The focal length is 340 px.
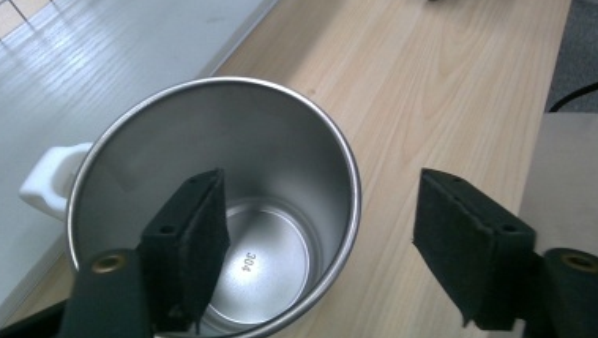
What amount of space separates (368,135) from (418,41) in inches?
3.99

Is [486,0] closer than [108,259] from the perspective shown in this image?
No

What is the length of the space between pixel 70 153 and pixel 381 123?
7.19 inches

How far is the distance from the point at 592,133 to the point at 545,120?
38mm

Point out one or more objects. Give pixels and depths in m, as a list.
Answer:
- steel mug (269,229): 0.193 m

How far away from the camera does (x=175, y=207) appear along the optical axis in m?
0.08

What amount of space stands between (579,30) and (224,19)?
4.834 feet

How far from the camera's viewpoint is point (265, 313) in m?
0.18

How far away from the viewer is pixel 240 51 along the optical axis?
26.5 centimetres

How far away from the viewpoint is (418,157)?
0.23 meters

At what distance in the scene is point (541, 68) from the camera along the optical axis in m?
0.26

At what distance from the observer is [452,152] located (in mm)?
227

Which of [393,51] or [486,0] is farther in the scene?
[486,0]

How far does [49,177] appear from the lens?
114 mm

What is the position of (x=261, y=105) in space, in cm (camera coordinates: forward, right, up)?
(13.2, -1.5, 2.5)

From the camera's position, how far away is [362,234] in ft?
0.66

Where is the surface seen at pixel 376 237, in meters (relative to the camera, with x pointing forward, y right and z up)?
(0.199, 0.045, -0.040)

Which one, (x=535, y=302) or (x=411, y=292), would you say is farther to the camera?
(x=411, y=292)
